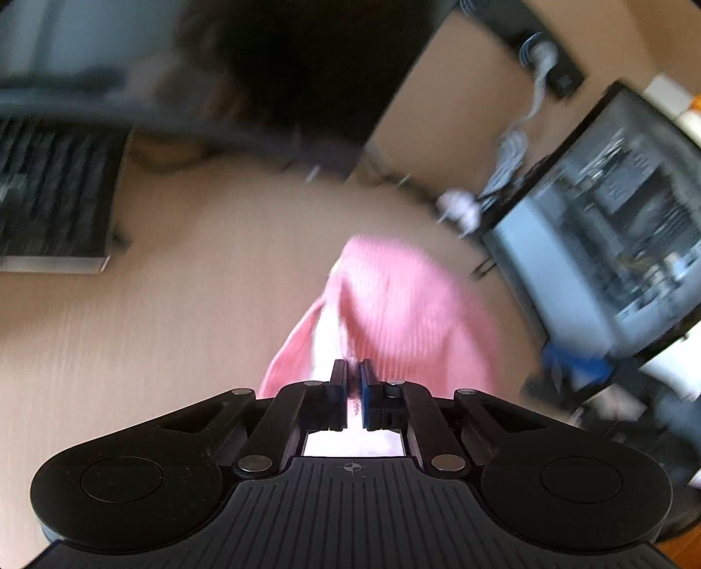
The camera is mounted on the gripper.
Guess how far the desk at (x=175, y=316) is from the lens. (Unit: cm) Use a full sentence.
The picture puts the desk at (x=175, y=316) at a depth of 19.6 cm.
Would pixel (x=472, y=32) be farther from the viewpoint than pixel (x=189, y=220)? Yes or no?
yes
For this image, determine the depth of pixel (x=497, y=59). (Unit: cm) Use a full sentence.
Measured from the camera, pixel (x=497, y=59) is 34.8 cm away.
